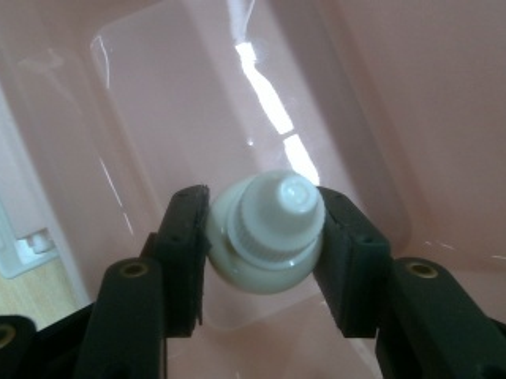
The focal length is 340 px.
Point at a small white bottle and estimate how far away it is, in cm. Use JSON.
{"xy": [269, 232], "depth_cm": 7.5}
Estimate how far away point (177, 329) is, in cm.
7.5
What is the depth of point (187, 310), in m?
0.07
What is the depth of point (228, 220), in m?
0.09
